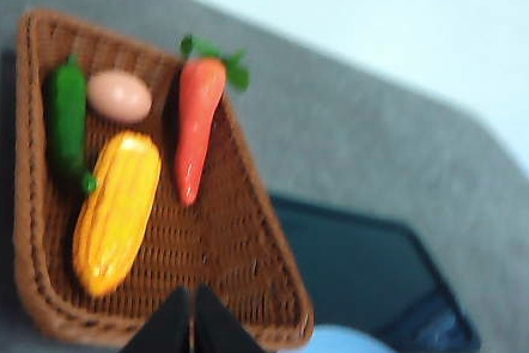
With a dark bar growing down from the image's top, would the green pepper near (x=67, y=85) stay uncovered longer than the corn? -> No.
For a person facing the camera, which one is on their left, the green pepper near (x=67, y=85) or the carrot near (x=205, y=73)? -> The carrot.
Which direction, right or left, is a sideways-moving arm going if it passes over the carrot before the corn? -> Left.
Trimming the image upward from its lower edge, which of the corn or the carrot is the last to be trimmed off? -> The carrot.
On which side of the corn, left or right as the camera sees it, should a brace go so it doesn't tip when the gripper pulls it sideways? -> Right.
